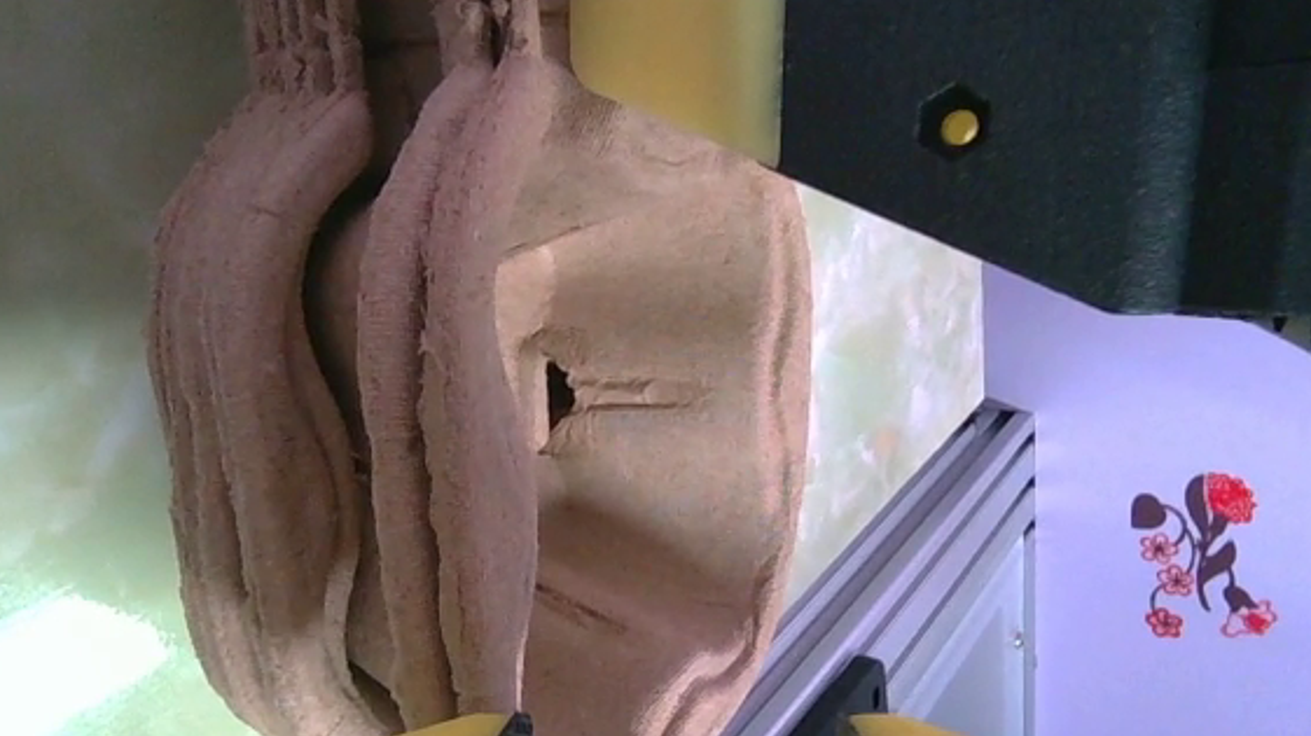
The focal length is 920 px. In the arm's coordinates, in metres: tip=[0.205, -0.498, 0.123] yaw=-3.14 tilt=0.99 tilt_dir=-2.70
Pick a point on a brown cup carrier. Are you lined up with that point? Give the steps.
Brown cup carrier: pixel (480, 321)
Where the gripper would land, going straight down: (189, 527)
Offset right in the picture ≈ -0.010 m, after correcting for the viewing angle (in raw pixels, the point is right of the landing spot)
Offset up in the picture ≈ 0.039 m
Picture right, in the arm's axes = (cos(yaw), sin(yaw)) = (cos(-3.14), sin(-3.14)) = (-1.000, -0.002)
Picture up, in the arm's axes = (-sin(yaw), cos(yaw)) = (0.002, -1.000)
Move = offset right · picture right + offset up · picture up = -0.010 · (-1.000, -0.002) + 0.039 · (0.002, -1.000) = (0.010, -0.039) m
New position = tip + move = (0.205, -0.498) + (0.010, -0.039) = (0.215, -0.537) m
Length of the move = √(0.010² + (-0.039)²) = 0.040 m
Lined up (within 0.02 m)? 0.040 ≥ 0.02, so no
